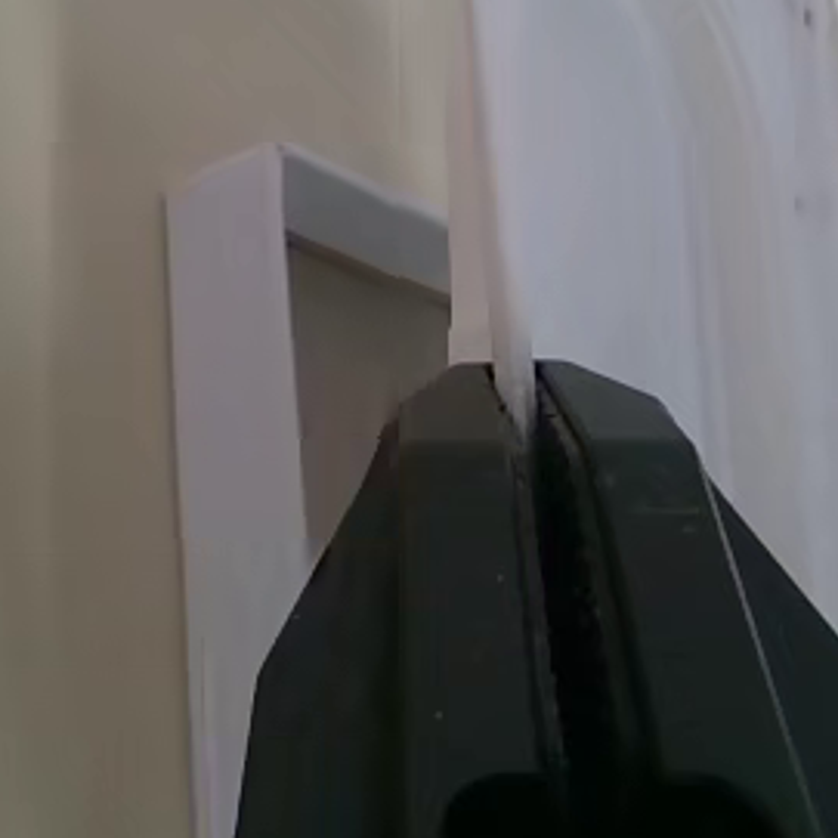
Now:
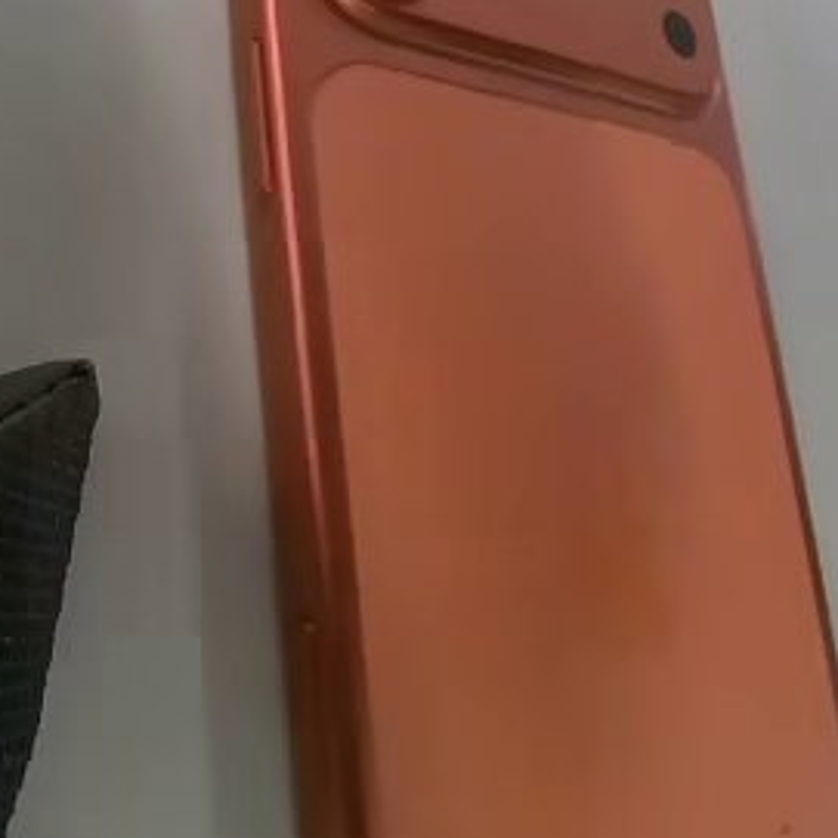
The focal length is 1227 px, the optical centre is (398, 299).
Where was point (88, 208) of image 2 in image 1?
out of view
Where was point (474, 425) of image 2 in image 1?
out of view
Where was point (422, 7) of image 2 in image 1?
out of view
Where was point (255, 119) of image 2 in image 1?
out of view
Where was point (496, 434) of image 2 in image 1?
out of view
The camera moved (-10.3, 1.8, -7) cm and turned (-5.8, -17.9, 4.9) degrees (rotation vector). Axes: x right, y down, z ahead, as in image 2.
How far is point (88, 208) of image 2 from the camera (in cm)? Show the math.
Match in image 1: out of view, so can't triangulate
Estimated depth ≈ 11.3 cm
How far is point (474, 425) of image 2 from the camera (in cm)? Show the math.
Match in image 1: out of view, so can't triangulate
Estimated depth ≈ 12.5 cm
